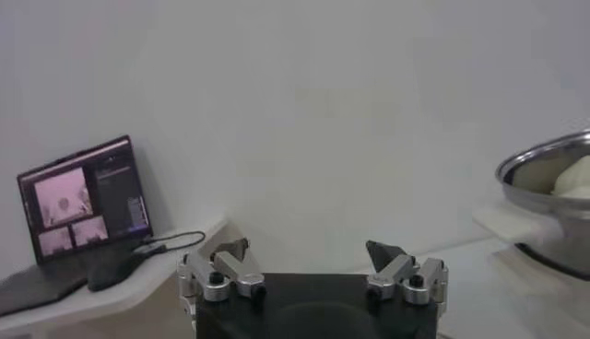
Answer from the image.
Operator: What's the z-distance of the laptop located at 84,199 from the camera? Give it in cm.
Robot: 75.0 cm
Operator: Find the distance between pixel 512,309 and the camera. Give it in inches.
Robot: 17.1 in
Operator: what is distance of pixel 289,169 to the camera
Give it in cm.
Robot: 69.0 cm
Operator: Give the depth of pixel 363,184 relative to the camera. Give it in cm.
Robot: 67.0 cm
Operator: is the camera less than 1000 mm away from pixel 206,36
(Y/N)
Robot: Y
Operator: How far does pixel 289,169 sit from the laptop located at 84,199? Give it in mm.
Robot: 524 mm
